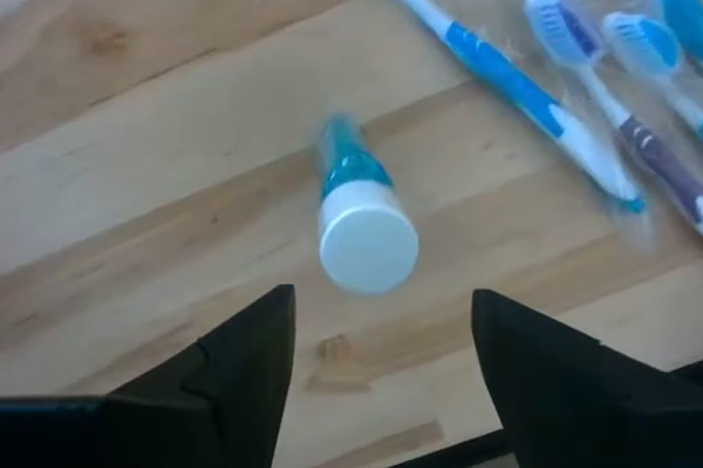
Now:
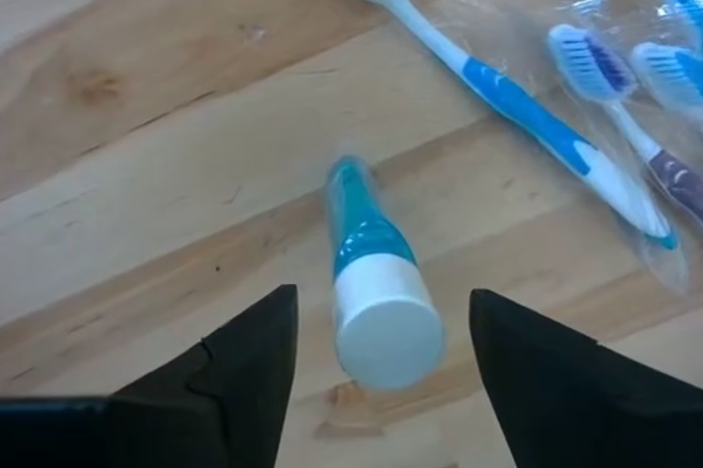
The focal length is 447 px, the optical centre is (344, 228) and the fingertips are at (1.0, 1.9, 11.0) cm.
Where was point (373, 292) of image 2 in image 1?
[352, 205]
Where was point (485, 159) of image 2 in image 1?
[466, 121]
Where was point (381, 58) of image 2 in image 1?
[371, 22]
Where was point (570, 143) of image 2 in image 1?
[545, 106]
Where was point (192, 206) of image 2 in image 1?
[193, 158]
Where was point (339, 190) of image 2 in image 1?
[329, 139]
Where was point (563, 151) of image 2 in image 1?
[538, 114]
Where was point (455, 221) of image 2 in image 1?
[440, 181]
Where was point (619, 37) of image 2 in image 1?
[591, 6]
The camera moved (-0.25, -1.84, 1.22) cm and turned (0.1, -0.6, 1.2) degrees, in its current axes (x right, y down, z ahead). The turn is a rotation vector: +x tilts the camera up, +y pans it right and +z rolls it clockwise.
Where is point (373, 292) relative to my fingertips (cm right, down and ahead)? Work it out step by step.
Match in image 1: (352, 205)
Lens distortion: small
Corrected for the turn = (352, 205) rotated by (-0.1, 0.6, -1.2) degrees = (356, 206)
Disparity in y = 206 − 292 = -86 px
Pixels from centre = 206 − 228 = -22 px
Depth = (focal length × move down − pixels from centre × move ahead) ÷ disparity = (447 × (-1.84) − (-22) × 1.22) ÷ (-86) = (-822.48 − (-26.84)) ÷ (-86) = -795.64 ÷ (-86) = 9.3 cm
Right of the camera = (x − centre x) × depth ÷ focal length = (373 − 344) × 9.3 ÷ 447 = 0.6 cm
Down from the camera = (y − centre y) × depth ÷ focal length = (292 − 228) × 9.3 ÷ 447 = 1.3 cm
From the fingertips = (right, down, depth) − fingertips = (0.6, 1.3, 9.3) − (1.0, 1.9, 11.0) = (-0.4, -0.6, -1.7) cm
Between the fingers? maybe
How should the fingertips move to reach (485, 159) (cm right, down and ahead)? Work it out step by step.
Match in image 1: (466, 121)
Lens distortion: small
Corrected for the turn = (466, 121) rotated by (-0.1, 0.6, -1.2) degrees = (469, 119)
Disparity in y = 119 − 159 = -40 px
Pixels from centre = 119 − 228 = -109 px
Depth = (focal length × move down − pixels from centre × move ahead) ÷ disparity = (447 × (-1.84) − (-109) × 1.22) ÷ (-40) = (-822.48 − (-132.98)) ÷ (-40) = -689.5 ÷ (-40) = 17.2 cm
Right of the camera = (x − centre x) × depth ÷ focal length = (485 − 344) × 17.2 ÷ 447 = 5.4 cm
Down from the camera = (y − centre y) × depth ÷ focal length = (159 − 228) × 17.2 ÷ 447 = -2.7 cm
From the fingertips = (right, down, depth) − fingertips = (5.4, -2.7, 17.2) − (1.0, 1.9, 11.0) = (4.4, -4.6, 6.2) cm
Between the fingers? no
